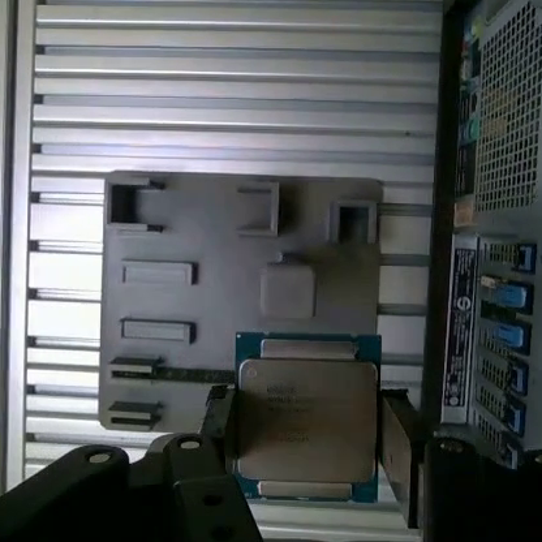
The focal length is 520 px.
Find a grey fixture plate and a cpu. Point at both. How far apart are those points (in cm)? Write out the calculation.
Grey fixture plate: at (242, 232), depth: about 37.1 cm
Cpu: at (306, 413), depth: about 15.7 cm
Gap across the image: about 7.0 cm
Depth gap = 37.1 - 15.7 = 21.4 cm
Straight-line distance = sqrt(gap across the image^2 + depth gap^2) = sqrt(7.0^2 + 21.4^2) = 22.5 cm
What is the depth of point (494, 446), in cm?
32.8
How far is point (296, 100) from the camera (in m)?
0.41
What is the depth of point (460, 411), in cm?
38.4
